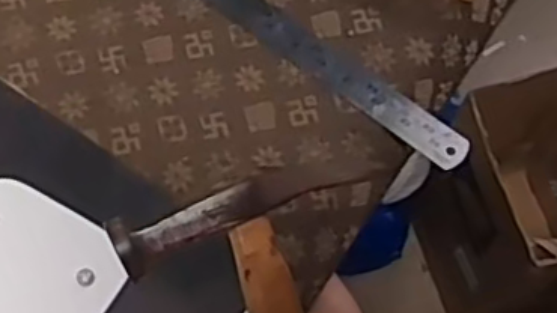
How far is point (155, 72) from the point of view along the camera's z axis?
0.63 m

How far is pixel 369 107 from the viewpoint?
62.2 cm

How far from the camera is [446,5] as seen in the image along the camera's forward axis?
2.191 ft

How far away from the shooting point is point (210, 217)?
1.294ft

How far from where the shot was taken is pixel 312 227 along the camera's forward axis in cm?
58.2

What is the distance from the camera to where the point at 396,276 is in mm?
1356

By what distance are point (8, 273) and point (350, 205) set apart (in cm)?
23.5

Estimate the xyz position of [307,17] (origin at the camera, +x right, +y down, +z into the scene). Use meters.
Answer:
(0.021, -0.103, 0.657)

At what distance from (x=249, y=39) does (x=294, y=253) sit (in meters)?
0.17

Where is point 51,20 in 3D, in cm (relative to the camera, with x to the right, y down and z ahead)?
(-16.9, -10.1, 63.9)

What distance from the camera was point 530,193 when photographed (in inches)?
52.26

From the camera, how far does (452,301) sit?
131.1 centimetres

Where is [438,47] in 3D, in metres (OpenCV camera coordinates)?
(0.118, -0.080, 0.655)

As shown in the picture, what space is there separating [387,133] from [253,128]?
96mm

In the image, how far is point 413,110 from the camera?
62.1cm

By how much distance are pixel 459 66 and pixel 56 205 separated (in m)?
0.33
